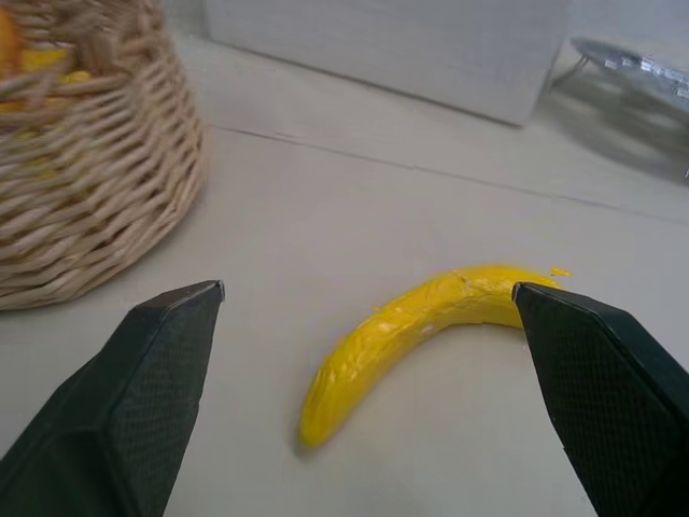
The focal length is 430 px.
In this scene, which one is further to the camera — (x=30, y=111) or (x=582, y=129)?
(x=582, y=129)

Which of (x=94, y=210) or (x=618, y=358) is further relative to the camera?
(x=94, y=210)

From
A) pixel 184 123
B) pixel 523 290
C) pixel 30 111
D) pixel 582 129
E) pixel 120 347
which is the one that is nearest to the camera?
pixel 120 347

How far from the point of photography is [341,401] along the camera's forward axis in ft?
0.545

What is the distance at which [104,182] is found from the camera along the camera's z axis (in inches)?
7.27

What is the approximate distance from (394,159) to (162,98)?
6.68 inches

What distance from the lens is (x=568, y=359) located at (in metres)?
0.078

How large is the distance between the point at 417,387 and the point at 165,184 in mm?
157

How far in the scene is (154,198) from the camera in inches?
8.32

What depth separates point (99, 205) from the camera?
186 millimetres

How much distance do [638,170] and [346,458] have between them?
0.312 metres

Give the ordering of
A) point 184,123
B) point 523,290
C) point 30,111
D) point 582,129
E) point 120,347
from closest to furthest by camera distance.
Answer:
point 120,347 < point 523,290 < point 30,111 < point 184,123 < point 582,129

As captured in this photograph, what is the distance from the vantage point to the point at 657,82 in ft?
1.144

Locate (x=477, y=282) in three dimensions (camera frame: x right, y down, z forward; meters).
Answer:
(0.066, 0.012, 0.201)

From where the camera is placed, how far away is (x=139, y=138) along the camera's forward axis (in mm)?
193

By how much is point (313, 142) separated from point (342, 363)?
205 mm

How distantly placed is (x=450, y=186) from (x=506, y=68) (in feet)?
0.417

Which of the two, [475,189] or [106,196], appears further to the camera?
[475,189]

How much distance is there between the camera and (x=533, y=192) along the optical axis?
29.6 cm

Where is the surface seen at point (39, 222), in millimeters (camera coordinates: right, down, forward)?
(-123, -15, 173)

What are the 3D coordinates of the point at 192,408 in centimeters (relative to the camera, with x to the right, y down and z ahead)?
(-2.9, 3.0, 8.3)

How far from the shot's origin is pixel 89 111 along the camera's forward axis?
168mm

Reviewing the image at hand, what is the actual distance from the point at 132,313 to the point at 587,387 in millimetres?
78
